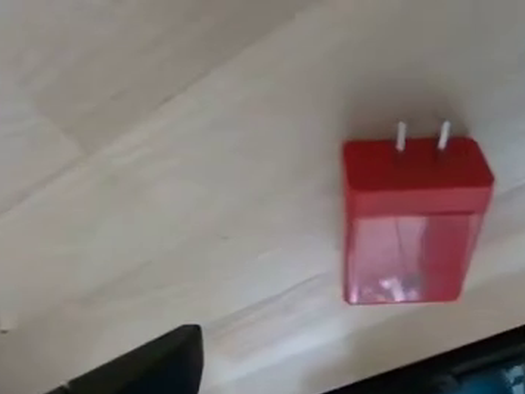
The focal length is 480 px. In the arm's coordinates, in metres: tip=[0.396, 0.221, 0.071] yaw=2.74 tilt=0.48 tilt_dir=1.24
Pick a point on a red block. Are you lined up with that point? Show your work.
Red block: at (419, 189)
Spot straight below the gripper: (356, 193)
Gap right in the image ≈ 0.019 m
Gap up in the image ≈ 0.002 m
Image right, in the arm's axes = (cos(yaw), sin(yaw)) = (cos(2.74), sin(2.74)) = (-0.920, 0.391)
Image up, in the arm's axes = (-sin(yaw), cos(yaw)) = (-0.391, -0.920)
Move = gap right * image right + gap up * image up = 0.019 * (-0.920, 0.391) + 0.002 * (-0.391, -0.920) = (-0.018, 0.006) m
New position = tip + move = (0.396, 0.221) + (-0.018, 0.006) = (0.378, 0.227) m
Distance to move = sqrt((-0.018)^2 + 0.006^2) = 0.019 m
Lined up (within 0.02 m)? 0.019 < 0.02, so yes
